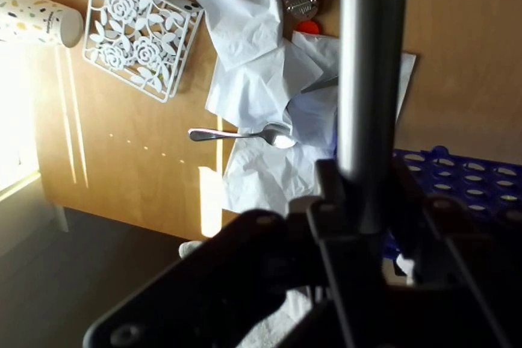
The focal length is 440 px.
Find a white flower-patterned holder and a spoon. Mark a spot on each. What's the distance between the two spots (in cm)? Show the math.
White flower-patterned holder: at (144, 20), depth ≈ 62.6 cm
Spoon: at (275, 133), depth ≈ 66.2 cm
Offset across the image ≈ 24.4 cm
Depth offset = 66.2 − 62.6 = 3.6 cm
Distance = √(offset across the image² + depth offset²) = √(24.4² + 3.6²) = 24.7 cm
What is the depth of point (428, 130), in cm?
60.4
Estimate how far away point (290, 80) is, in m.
0.59
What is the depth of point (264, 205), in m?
0.67
